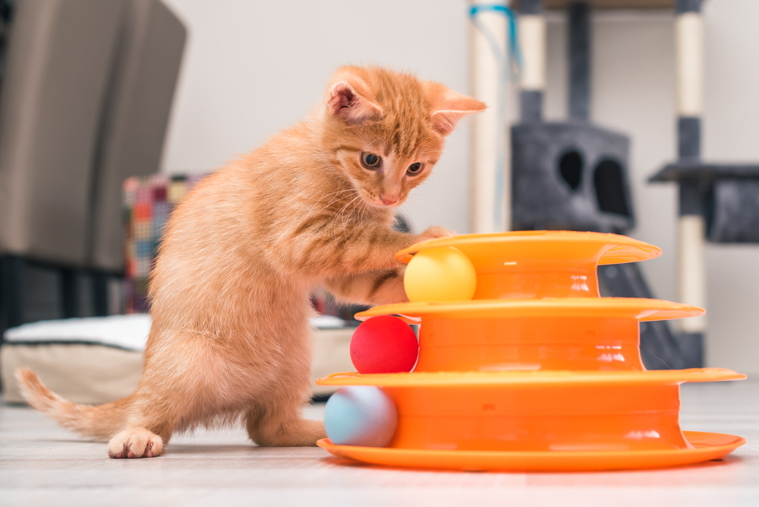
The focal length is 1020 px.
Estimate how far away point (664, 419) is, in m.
0.552
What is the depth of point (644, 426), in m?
0.545
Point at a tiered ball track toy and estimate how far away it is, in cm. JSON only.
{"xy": [536, 368], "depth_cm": 54.8}
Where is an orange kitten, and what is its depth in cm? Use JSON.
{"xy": [275, 264], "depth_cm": 66.1}
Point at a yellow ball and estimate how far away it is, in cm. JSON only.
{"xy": [440, 276], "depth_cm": 56.8}
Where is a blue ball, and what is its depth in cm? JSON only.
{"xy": [360, 416], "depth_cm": 56.3}
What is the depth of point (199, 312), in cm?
66.6
